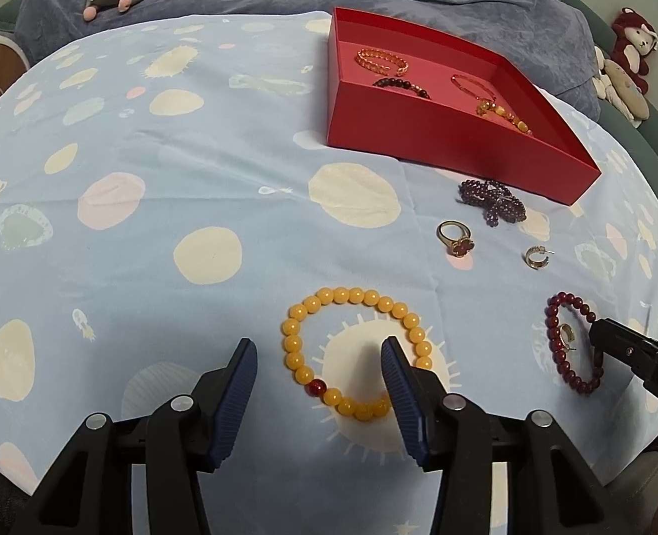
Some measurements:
[request] Is pixel (137,477) nearer than 8 inches to the camera or not?
[reply] yes
[request] Along the camera's optical axis, how much farther is pixel (552,296) than pixel (413,373), in inches? Digits only.
[reply] 2.8
[request] am i right that pixel (318,113) is further from camera than pixel (485,255)
[reply] yes
[request] Does pixel (505,334) appear deeper in the image than pixel (282,97)?
[reply] no
[request] How far would I have to move to get from pixel (318,113) to pixel (505,334) in a straight line, in inches? Digits only.
[reply] 7.7
